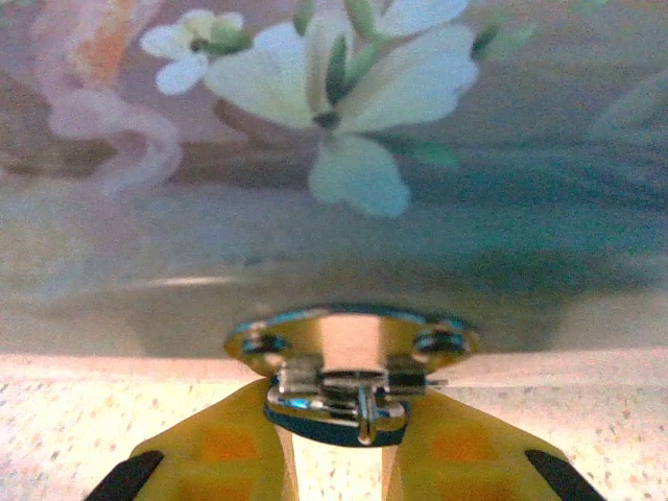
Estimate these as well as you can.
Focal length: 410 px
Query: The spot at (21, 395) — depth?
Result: It's 16.5 cm away.
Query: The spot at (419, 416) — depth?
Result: It's 7.4 cm away.
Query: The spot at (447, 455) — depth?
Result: It's 6.3 cm away.
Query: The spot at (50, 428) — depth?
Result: It's 16.1 cm away.
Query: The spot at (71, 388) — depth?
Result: It's 16.3 cm away.
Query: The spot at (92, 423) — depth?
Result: It's 15.9 cm away.
